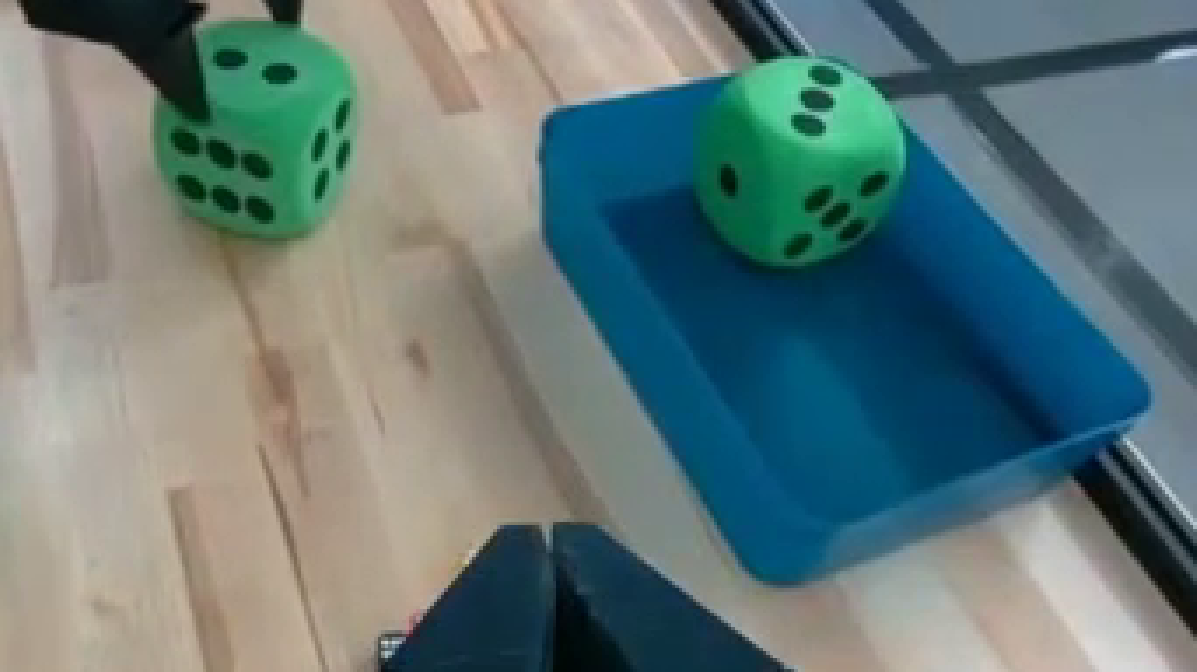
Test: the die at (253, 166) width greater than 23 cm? No
